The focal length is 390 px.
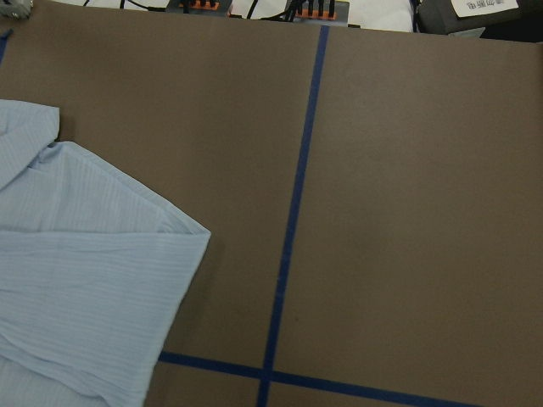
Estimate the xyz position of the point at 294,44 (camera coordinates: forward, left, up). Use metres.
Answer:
(0.470, -0.027, 0.189)

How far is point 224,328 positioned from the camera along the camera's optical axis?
0.40 m

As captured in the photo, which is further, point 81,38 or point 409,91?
point 81,38

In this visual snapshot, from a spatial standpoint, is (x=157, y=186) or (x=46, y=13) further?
(x=46, y=13)

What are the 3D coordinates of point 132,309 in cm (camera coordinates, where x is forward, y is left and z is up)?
(40.4, 14.4, -11.1)

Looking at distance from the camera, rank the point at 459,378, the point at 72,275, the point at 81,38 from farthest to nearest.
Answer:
the point at 81,38, the point at 72,275, the point at 459,378

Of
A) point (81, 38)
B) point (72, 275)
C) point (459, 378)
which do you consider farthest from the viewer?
point (81, 38)

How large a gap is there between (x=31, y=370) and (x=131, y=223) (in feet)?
0.58

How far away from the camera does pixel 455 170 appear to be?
420 millimetres

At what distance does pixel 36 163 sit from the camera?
0.46 metres

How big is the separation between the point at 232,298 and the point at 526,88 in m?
0.40

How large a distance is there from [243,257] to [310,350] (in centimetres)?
11.4

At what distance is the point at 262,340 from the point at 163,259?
0.435ft

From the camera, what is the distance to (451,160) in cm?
42.3

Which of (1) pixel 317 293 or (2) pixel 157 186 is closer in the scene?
(1) pixel 317 293

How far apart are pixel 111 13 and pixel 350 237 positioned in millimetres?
410

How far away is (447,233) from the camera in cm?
40.5

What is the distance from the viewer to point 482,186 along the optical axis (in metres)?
0.41

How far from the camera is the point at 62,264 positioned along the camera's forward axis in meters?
0.43

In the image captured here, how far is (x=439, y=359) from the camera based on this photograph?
1.237ft

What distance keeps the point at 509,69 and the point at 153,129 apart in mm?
413

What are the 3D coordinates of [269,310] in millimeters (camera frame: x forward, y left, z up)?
(399, 3, -111)

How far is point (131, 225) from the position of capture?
16.94 inches
